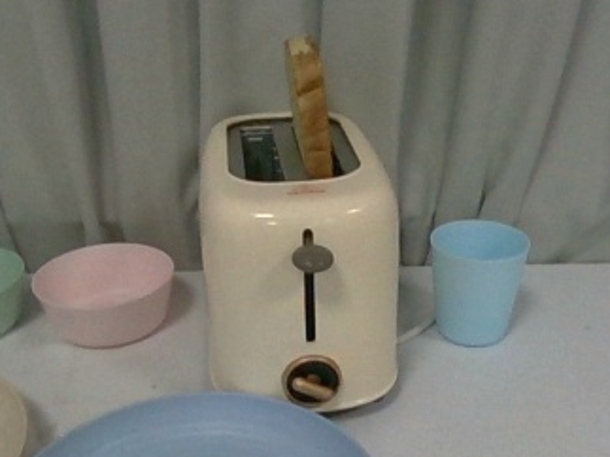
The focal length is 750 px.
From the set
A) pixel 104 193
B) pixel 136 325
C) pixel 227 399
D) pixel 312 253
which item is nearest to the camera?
pixel 312 253

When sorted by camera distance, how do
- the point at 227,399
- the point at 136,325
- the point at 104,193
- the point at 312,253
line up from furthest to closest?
the point at 104,193, the point at 136,325, the point at 227,399, the point at 312,253

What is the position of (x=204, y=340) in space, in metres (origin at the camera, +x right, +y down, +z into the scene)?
(-0.083, 0.094, 0.616)

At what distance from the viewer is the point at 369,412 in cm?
52.9

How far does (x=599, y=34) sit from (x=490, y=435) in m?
0.338

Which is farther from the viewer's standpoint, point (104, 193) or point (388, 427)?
point (104, 193)

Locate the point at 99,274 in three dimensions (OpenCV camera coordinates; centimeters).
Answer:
(-18.6, 4.2, 67.5)

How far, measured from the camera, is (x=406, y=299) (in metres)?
0.667

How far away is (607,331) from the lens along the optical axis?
62.4 centimetres

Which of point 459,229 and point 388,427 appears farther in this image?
point 459,229

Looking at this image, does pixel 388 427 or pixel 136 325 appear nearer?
pixel 388 427

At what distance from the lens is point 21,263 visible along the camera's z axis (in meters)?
0.658

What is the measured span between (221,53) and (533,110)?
26.2 cm

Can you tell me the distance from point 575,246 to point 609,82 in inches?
6.24

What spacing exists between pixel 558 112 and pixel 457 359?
0.233 meters

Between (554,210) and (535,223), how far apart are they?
2.0 centimetres

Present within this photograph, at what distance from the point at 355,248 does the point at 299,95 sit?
117 mm

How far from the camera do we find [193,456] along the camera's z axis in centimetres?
47.8

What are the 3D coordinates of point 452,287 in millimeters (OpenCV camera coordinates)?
(114, 47, 588)

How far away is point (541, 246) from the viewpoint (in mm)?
719

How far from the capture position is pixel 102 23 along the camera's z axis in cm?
60.0

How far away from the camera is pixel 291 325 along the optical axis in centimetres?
48.3

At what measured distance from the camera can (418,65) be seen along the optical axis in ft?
2.090
